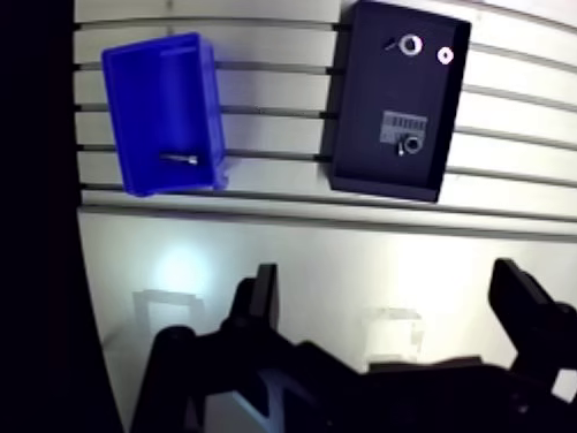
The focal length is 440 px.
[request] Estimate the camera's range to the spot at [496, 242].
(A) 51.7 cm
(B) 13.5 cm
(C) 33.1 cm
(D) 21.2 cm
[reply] (A) 51.7 cm
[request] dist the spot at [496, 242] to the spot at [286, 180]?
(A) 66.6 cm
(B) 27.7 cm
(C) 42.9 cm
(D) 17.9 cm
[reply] (B) 27.7 cm
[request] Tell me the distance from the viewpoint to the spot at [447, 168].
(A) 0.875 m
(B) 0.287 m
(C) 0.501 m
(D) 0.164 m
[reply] (C) 0.501 m
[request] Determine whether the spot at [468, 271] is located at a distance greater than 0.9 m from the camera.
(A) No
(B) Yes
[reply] (A) No
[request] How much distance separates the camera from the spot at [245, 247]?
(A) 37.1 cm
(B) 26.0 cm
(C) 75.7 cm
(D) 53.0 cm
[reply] (D) 53.0 cm
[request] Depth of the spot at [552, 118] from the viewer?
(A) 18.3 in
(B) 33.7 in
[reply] (A) 18.3 in
